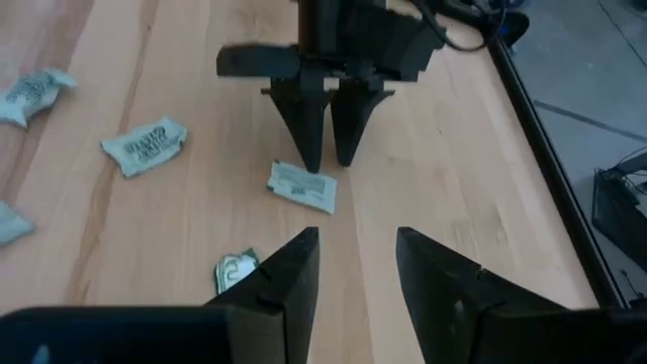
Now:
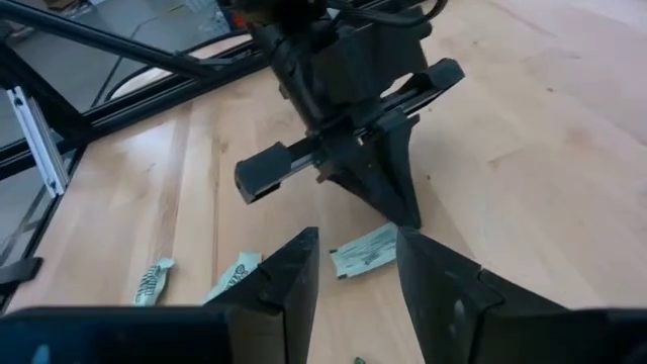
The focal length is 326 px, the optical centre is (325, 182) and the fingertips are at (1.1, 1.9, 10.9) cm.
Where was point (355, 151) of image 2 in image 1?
[322, 89]
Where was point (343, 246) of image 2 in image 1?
[284, 163]
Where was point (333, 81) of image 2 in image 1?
[366, 35]
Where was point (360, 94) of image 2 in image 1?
[382, 59]
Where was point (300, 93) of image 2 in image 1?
[317, 15]
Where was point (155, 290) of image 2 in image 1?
[40, 101]
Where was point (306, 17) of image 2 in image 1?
out of view
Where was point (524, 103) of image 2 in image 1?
[423, 131]
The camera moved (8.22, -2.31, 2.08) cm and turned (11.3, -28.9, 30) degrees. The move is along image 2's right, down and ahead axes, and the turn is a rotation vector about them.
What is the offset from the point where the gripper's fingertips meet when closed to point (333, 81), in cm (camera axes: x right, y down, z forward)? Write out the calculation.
In image 1: (366, 35)
Lens distortion: small
Corrected for the turn = (366, 35) rotated by (-11.3, 28.9, -30) degrees = (466, 46)
Parallax in x = 466 - 333 = 133 px
Pixels from centre = 466 - 325 = 141 px
Depth = (focal length · move right - pixels from centre · move ahead) / parallax = (326 · 8.22 - 141 · 2.08) / 133 = (2679.72 - 293.28) / 133 = 2386.44 / 133 = 17.9 cm
Right of the camera = (x - centre x) · depth / focal length = (333 - 325) · 17.9 / 326 = 0.4 cm
Down from the camera = (y - centre y) · depth / focal length = (81 - 182) · 17.9 / 326 = -5.5 cm
From the fingertips = (right, down, depth) - fingertips = (0.4, -5.5, 17.9) - (1.1, 1.9, 10.9) = (-0.7, -7.4, 7.0) cm
Between the fingers? no
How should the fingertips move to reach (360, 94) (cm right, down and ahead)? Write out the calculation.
In image 1: (382, 59)
Lens distortion: small
Corrected for the turn = (382, 59) rotated by (-11.3, 28.9, -30) degrees = (497, 52)
Parallax in x = 497 - 360 = 137 px
Pixels from centre = 497 - 325 = 172 px
Depth = (focal length · move right - pixels from centre · move ahead) / parallax = (326 · 8.22 - 172 · 2.08) / 137 = (2679.72 - 357.76) / 137 = 2321.96 / 137 = 16.9 cm
Right of the camera = (x - centre x) · depth / focal length = (360 - 325) · 16.9 / 326 = 1.8 cm
Down from the camera = (y - centre y) · depth / focal length = (94 - 182) · 16.9 / 326 = -4.6 cm
From the fingertips = (right, down, depth) - fingertips = (1.8, -4.6, 16.9) - (1.1, 1.9, 10.9) = (0.7, -6.5, 6.0) cm
Between the fingers? no
